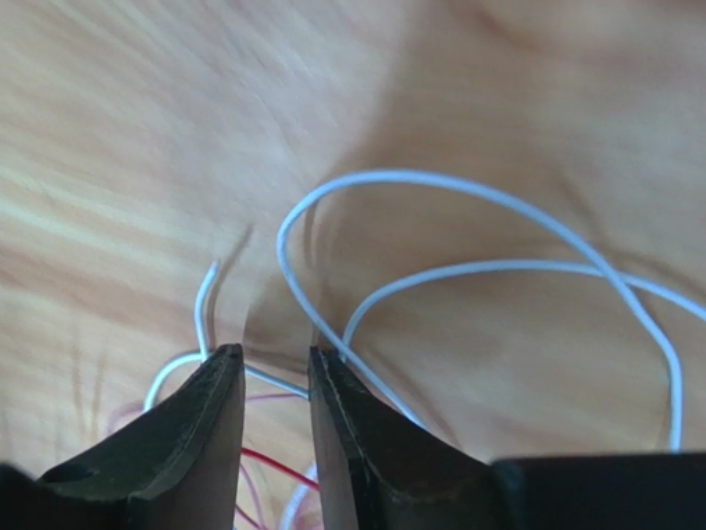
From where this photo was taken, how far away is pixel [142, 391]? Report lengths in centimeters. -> approximately 16.9 centimeters
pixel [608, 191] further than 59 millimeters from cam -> yep
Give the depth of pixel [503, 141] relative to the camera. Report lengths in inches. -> approximately 4.6 inches
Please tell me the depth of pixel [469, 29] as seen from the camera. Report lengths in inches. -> approximately 4.3 inches
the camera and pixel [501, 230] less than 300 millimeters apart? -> yep
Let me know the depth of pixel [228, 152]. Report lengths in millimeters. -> approximately 129 millimeters
